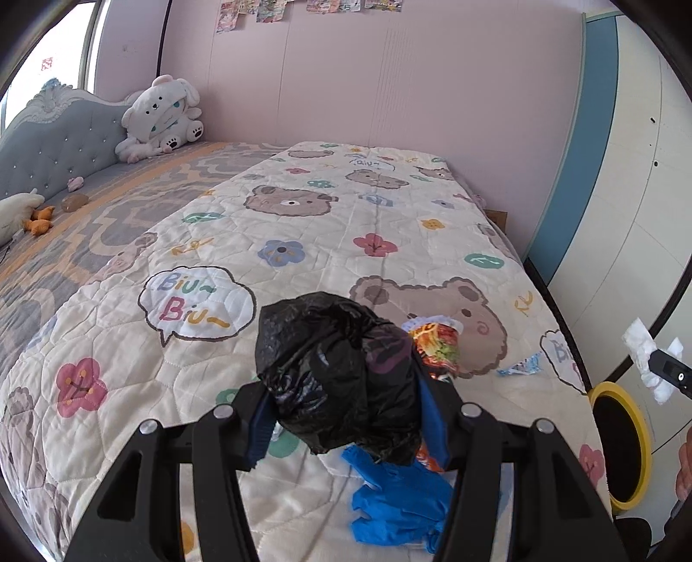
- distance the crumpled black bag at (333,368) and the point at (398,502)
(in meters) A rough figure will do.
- 0.14m.
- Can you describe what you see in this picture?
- My gripper is over a bed with a bear-and-flower quilt, with a crumpled black plastic bag between its jaws and some wrappers and a crumpled blue item nearby.
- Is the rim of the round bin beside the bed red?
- No, it's yellow.
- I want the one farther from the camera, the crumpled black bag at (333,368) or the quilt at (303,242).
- The quilt.
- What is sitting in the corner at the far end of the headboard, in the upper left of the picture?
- It's a large white stuffed bear.
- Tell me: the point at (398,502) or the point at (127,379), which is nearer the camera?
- The point at (398,502).
